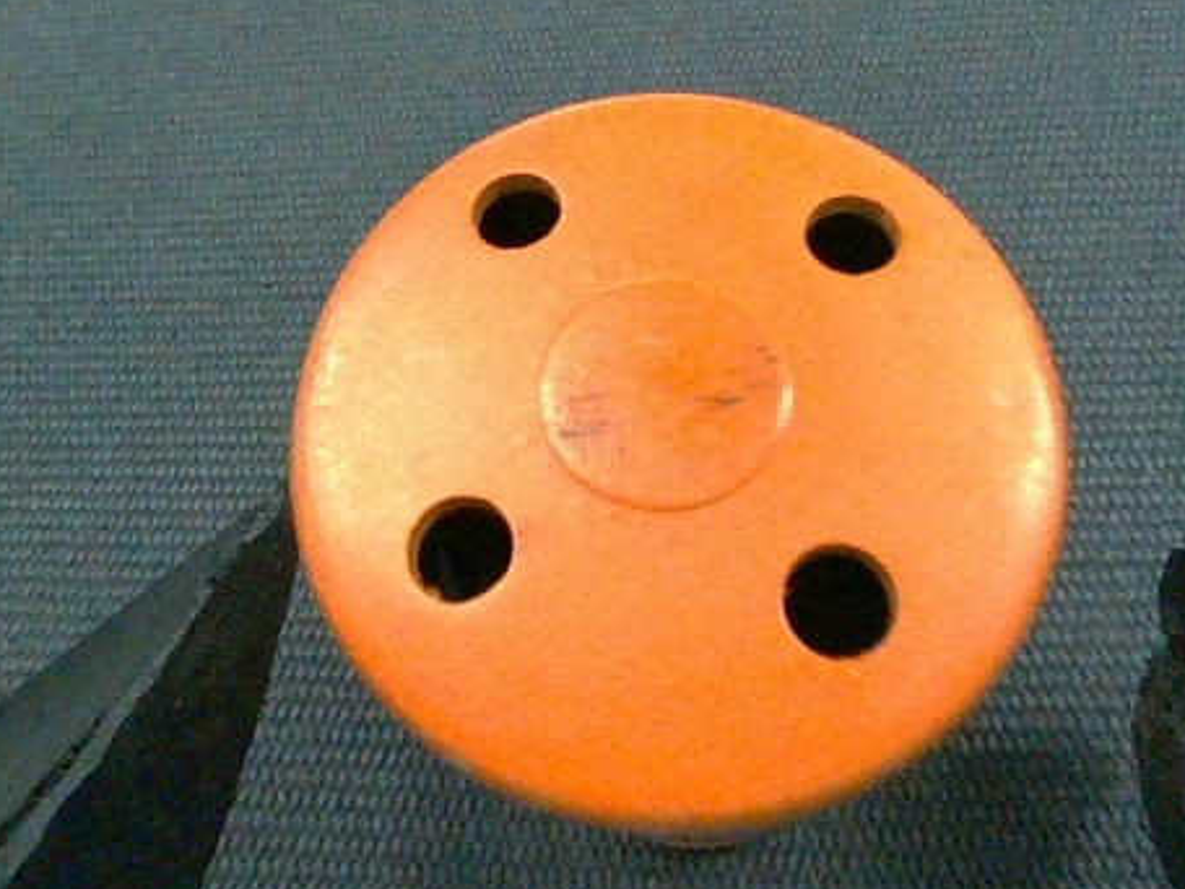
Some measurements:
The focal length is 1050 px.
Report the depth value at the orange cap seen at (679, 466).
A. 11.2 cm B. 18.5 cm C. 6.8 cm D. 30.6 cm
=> C
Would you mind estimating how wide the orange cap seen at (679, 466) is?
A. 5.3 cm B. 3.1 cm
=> A
